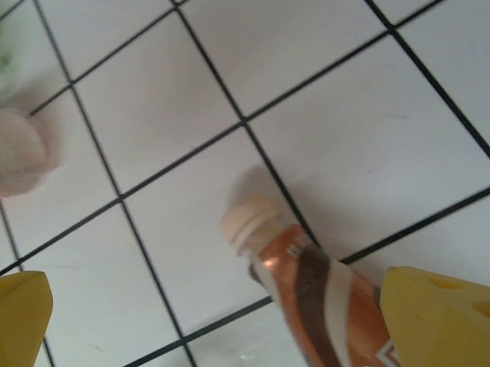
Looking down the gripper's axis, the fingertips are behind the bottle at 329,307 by 4 cm.
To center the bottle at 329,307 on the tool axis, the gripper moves 5 cm right and 5 cm down.
